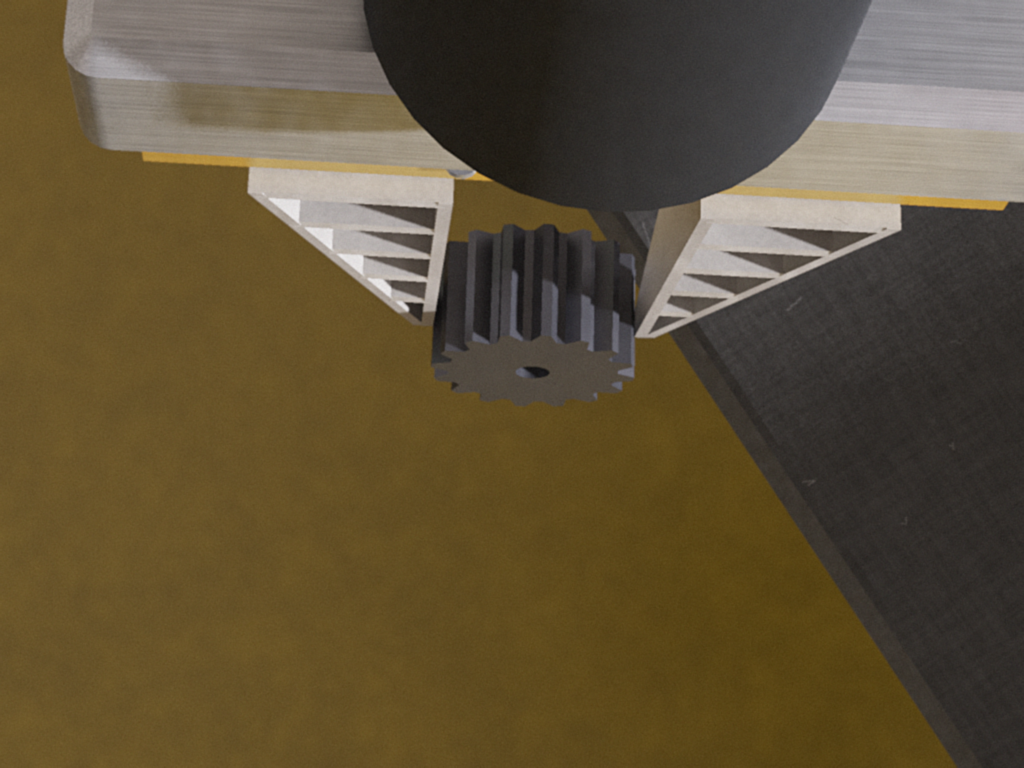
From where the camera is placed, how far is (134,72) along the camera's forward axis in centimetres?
30.4

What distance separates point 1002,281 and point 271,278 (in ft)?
3.268

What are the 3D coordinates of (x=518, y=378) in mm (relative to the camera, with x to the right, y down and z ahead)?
(1, -1, 415)

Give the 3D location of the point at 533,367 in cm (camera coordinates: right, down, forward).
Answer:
(0.4, -0.3, 41.5)

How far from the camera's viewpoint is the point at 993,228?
0.576 metres

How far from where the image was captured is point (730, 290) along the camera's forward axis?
38.2cm

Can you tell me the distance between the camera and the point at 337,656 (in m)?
1.481

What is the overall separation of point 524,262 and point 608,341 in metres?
0.020

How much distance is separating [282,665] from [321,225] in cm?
115.3

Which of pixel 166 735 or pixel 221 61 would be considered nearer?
pixel 221 61

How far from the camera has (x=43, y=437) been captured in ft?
4.943

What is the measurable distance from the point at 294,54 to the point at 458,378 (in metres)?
0.121

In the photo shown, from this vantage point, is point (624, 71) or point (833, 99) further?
point (833, 99)

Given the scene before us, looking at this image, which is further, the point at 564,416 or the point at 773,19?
the point at 564,416

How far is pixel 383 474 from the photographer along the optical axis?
59.24 inches

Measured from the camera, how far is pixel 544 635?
148.6cm

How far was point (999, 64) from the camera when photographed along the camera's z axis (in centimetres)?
31.0

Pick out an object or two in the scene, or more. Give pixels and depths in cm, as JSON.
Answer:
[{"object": "gear", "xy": [535, 316], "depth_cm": 39.8}]
